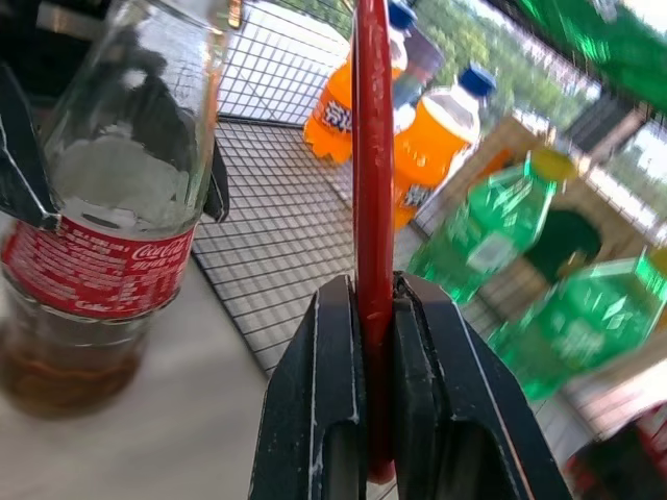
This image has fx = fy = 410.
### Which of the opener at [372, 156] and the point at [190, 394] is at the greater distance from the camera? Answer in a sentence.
Between the opener at [372, 156] and the point at [190, 394], the object deeper in the scene is the point at [190, 394].

